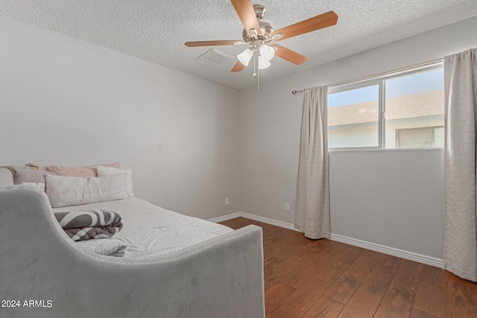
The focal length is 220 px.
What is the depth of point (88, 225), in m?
0.850
